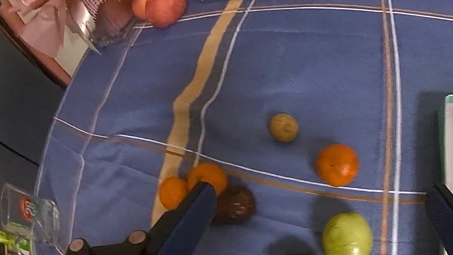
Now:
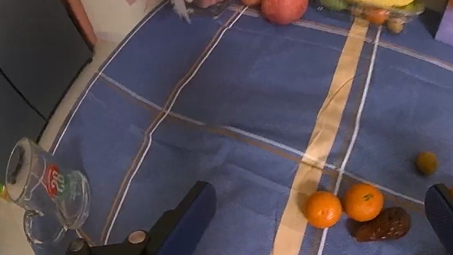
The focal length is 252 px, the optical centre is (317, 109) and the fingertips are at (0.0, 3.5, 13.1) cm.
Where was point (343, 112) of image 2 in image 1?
[201, 93]
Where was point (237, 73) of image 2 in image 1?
[130, 85]
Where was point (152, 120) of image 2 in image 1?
[83, 144]
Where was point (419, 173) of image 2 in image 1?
[276, 140]
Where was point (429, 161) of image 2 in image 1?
[287, 125]
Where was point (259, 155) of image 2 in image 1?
[139, 153]
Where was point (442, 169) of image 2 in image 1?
[312, 131]
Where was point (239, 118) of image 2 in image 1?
[127, 124]
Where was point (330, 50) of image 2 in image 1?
[200, 35]
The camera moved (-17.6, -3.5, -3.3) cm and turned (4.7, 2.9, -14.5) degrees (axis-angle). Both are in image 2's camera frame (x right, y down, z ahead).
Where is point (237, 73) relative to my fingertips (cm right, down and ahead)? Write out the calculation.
In image 1: (130, 85)
Lens distortion: too large to triangulate
Estimated depth ≈ 32.9 cm
Right of the camera ≈ -11.0 cm
Down from the camera ≈ -4.9 cm
From the fingertips = (right, down, depth) − fingertips = (-11.0, -4.9, 32.9) − (0.0, 3.5, 13.1) = (-11.0, -8.4, 19.8) cm
Would closing now pinch that exact spot? no
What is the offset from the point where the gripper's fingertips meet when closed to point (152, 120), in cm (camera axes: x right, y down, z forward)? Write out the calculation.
In image 1: (83, 144)
Lens distortion: too large to triangulate
Estimated depth ≈ 28.1 cm
Right of the camera ≈ -21.9 cm
Down from the camera ≈ 1.4 cm
From the fingertips = (right, down, depth) − fingertips = (-21.9, 1.4, 28.1) − (0.0, 3.5, 13.1) = (-21.9, -2.1, 15.0) cm
Would closing now pinch that exact spot? no
